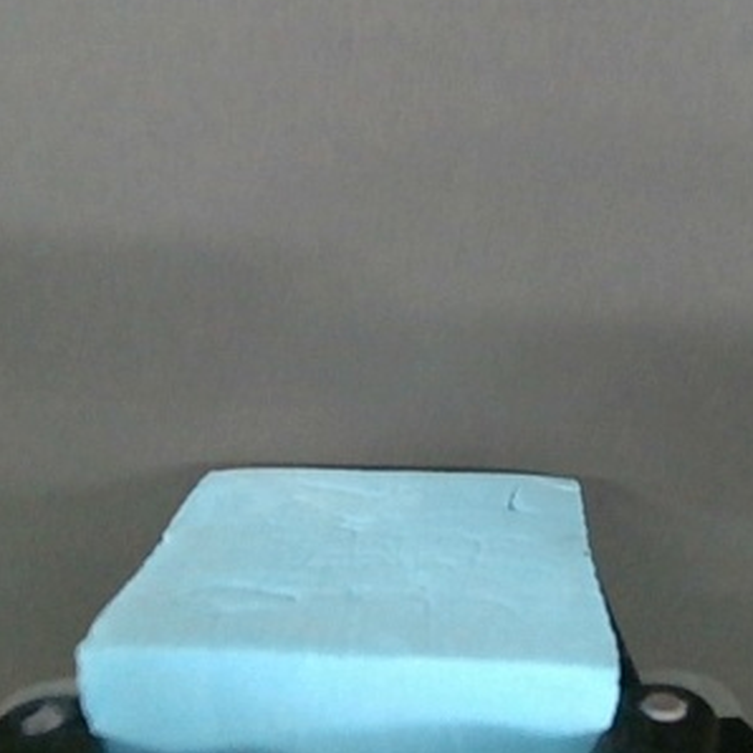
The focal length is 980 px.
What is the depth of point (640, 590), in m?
0.166
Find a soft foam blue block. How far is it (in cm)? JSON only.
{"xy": [352, 675], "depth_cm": 10.7}
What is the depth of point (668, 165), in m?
0.153
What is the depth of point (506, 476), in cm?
16.2
